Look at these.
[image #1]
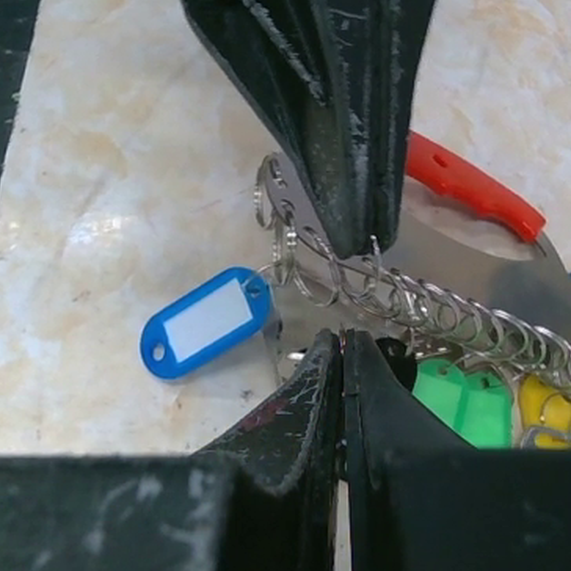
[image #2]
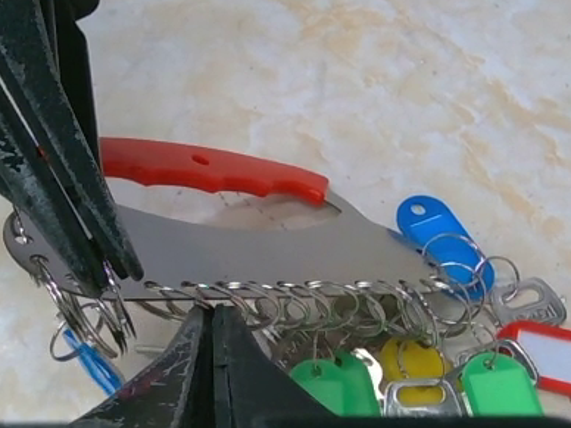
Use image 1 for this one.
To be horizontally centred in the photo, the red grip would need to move left.
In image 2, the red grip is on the left.
